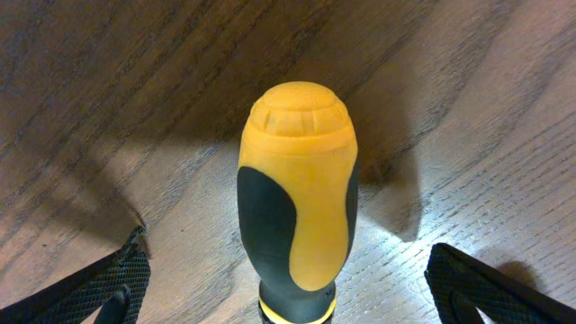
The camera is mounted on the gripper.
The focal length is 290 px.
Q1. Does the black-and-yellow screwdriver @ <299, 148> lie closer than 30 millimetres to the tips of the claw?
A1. no

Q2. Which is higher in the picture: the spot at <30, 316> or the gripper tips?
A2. the gripper tips

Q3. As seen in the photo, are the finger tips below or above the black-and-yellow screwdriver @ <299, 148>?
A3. below

